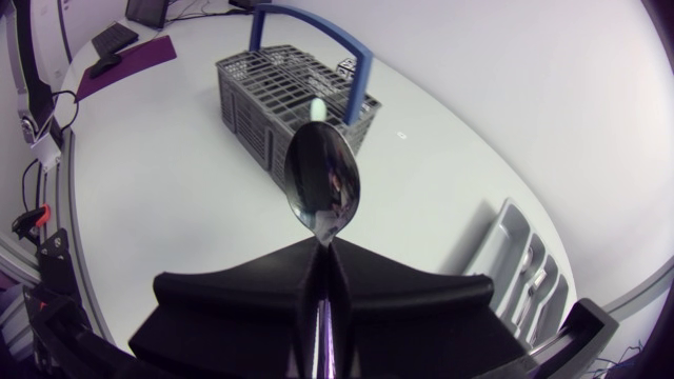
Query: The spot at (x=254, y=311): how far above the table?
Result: 9.7 in
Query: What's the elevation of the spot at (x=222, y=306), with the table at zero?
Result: 9.6 in
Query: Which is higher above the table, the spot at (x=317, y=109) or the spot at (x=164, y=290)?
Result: The spot at (x=164, y=290)
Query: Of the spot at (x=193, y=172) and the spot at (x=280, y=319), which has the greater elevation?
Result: The spot at (x=280, y=319)
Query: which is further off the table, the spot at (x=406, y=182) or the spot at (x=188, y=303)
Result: The spot at (x=188, y=303)
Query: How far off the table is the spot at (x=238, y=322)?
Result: 9.5 in
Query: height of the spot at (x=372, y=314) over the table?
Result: 9.8 in
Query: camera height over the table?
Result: 11.6 in
